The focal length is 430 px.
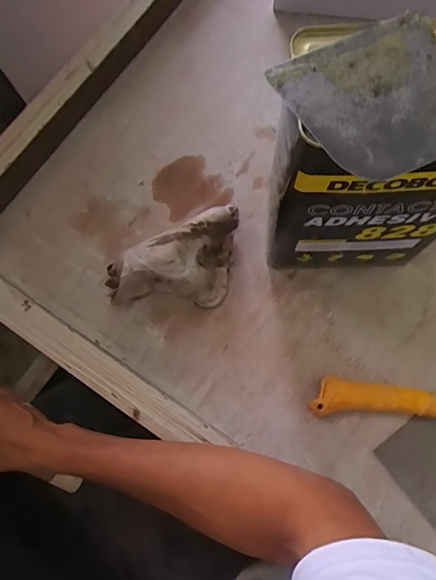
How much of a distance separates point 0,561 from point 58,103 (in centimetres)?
54.8

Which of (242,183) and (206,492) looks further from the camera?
(242,183)

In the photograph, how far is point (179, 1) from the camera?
603mm

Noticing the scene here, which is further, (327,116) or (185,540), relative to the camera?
(185,540)

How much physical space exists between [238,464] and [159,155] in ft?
1.218

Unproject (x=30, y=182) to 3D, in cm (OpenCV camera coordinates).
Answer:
(-22.7, -13.1, 51.8)

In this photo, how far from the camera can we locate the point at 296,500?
0.315 metres

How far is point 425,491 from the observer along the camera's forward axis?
0.418 meters

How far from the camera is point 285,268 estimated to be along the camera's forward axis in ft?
1.583

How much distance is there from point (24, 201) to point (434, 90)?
0.445 m

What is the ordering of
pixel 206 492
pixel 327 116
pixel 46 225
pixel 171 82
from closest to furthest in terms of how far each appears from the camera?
pixel 327 116
pixel 206 492
pixel 46 225
pixel 171 82

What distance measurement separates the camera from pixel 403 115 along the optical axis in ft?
0.833

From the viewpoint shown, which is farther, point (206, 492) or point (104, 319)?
point (104, 319)

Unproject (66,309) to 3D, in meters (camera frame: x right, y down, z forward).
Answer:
(-0.173, 0.023, 0.489)

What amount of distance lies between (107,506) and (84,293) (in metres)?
0.232

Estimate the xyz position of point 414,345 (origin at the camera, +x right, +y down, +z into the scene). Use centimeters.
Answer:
(21.1, 6.0, 45.9)

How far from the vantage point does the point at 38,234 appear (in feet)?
1.605

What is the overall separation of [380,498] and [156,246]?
0.334 m

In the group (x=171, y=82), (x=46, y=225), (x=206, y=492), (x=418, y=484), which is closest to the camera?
(x=206, y=492)

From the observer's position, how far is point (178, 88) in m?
0.559

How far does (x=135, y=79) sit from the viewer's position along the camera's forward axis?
22.18 inches

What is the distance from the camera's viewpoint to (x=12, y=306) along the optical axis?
0.442 meters

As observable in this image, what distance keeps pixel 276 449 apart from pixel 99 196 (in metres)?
0.349
